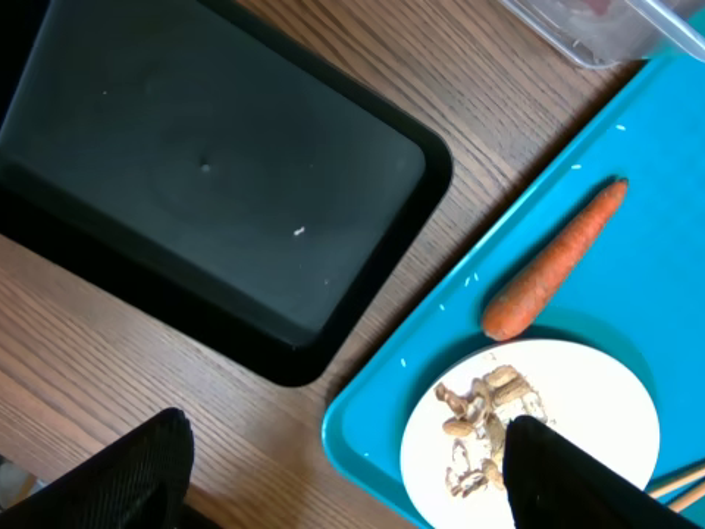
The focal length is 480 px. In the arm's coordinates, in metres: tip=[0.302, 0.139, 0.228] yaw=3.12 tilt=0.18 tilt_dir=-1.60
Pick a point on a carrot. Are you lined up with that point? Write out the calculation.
Carrot: at (529, 291)
Where the gripper would land: (348, 222)
Error right in the image ≈ 0.118 m
Error up in the image ≈ -0.039 m
Image right, in the arm's axes = (cos(yaw), sin(yaw)) = (cos(3.12), sin(3.12)) = (-1.000, 0.022)
Image up, in the arm's axes = (-sin(yaw), cos(yaw)) = (-0.022, -1.000)
Move = error right * image right + error up * image up = 0.118 * (-1.000, 0.022) + (-0.039) * (-0.022, -1.000) = (-0.117, 0.042) m
Goal = tip + move = (0.302, 0.139) + (-0.117, 0.042) = (0.185, 0.181) m
Distance to move = sqrt((-0.117)^2 + 0.042^2) = 0.124 m
Lined up (within 0.02 m)? 0.124 >= 0.02, so no
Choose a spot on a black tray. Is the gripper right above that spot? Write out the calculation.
Black tray: at (153, 141)
Where the gripper would land: (348, 222)
Error right in the image ≈ -0.125 m
Error up in the image ≈ 0.052 m
Image right, in the arm's axes = (cos(yaw), sin(yaw)) = (cos(3.12), sin(3.12)) = (-1.000, 0.022)
Image up, in the arm's axes = (-sin(yaw), cos(yaw)) = (-0.022, -1.000)
Move = error right * image right + error up * image up = -0.125 * (-1.000, 0.022) + 0.052 * (-0.022, -1.000) = (0.124, -0.055) m
Goal = tip + move = (0.302, 0.139) + (0.124, -0.055) = (0.426, 0.084) m
Distance to move = sqrt(0.124^2 + (-0.055)^2) = 0.136 m
Lined up (within 0.02 m)? 0.136 >= 0.02, so no
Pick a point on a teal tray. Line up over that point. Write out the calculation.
Teal tray: at (689, 293)
Where the gripper would land: (348, 222)
Error right in the image ≈ 0.239 m
Error up in the image ≈ -0.047 m
Image right, in the arm's axes = (cos(yaw), sin(yaw)) = (cos(3.12), sin(3.12)) = (-1.000, 0.022)
Image up, in the arm's axes = (-sin(yaw), cos(yaw)) = (-0.022, -1.000)
Move = error right * image right + error up * image up = 0.239 * (-1.000, 0.022) + (-0.047) * (-0.022, -1.000) = (-0.238, 0.052) m
Goal = tip + move = (0.302, 0.139) + (-0.238, 0.052) = (0.064, 0.191) m
Distance to move = sqrt((-0.238)^2 + 0.052^2) = 0.244 m
Lined up to begin with (within 0.02 m)? 0.244 >= 0.02, so no
